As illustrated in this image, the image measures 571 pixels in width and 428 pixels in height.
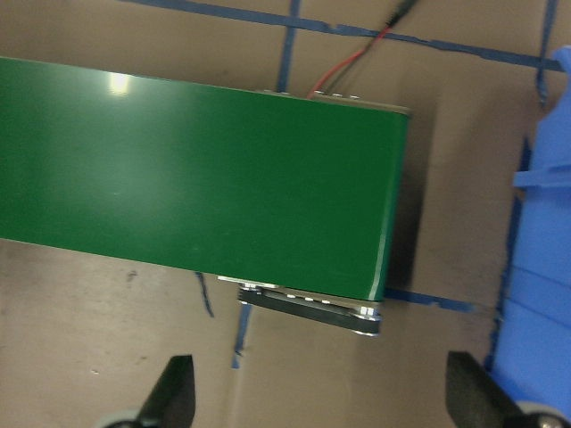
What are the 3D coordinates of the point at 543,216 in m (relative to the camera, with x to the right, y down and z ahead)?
(0.214, 0.002, 0.345)

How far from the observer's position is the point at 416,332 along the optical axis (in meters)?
0.40

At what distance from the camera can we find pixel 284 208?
1.093 feet

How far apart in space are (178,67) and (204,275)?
0.671ft

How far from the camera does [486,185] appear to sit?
39.3 cm

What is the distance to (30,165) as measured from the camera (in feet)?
1.12

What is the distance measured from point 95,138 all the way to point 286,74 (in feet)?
0.60

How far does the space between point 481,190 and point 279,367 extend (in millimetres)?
259

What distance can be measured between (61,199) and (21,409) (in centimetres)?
24.6

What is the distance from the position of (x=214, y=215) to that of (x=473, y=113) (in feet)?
0.85

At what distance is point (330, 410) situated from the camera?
0.41m

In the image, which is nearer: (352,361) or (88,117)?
(88,117)

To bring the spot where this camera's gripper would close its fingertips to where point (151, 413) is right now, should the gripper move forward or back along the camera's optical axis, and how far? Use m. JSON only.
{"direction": "back", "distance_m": 0.049}

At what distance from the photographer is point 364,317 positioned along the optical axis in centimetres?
33.1

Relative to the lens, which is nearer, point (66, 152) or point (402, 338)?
point (66, 152)

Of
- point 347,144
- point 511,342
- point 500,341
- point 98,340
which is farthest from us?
point 98,340

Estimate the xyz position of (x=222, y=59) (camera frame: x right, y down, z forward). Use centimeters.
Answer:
(-6.2, -14.9, 40.0)

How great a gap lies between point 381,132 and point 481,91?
136mm

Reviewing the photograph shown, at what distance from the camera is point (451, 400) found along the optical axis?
14.1cm

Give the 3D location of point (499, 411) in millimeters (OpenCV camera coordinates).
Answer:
(56, 53, 110)

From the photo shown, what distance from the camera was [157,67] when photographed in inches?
15.89

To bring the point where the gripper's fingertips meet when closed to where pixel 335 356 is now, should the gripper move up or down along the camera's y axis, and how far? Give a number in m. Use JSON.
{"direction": "down", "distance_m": 0.082}

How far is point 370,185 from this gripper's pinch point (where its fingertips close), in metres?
0.19

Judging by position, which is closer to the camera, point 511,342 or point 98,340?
point 511,342

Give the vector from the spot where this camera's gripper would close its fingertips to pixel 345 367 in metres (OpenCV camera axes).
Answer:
(0.045, 0.093, 0.246)

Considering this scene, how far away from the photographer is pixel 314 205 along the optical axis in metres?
0.33

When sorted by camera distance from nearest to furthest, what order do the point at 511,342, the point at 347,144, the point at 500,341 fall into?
1. the point at 347,144
2. the point at 511,342
3. the point at 500,341
